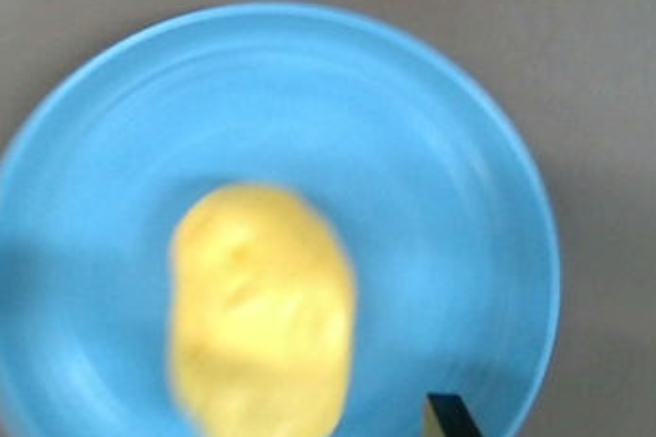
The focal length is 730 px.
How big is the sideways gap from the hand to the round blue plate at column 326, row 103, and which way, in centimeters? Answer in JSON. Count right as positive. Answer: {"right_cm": 3.4}
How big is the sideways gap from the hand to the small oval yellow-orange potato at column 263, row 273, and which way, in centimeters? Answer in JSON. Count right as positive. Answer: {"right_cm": 1.2}
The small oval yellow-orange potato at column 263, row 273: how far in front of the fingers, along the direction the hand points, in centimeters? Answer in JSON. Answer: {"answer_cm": 6.3}
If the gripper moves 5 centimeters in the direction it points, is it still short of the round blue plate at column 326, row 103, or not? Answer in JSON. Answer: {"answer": true}
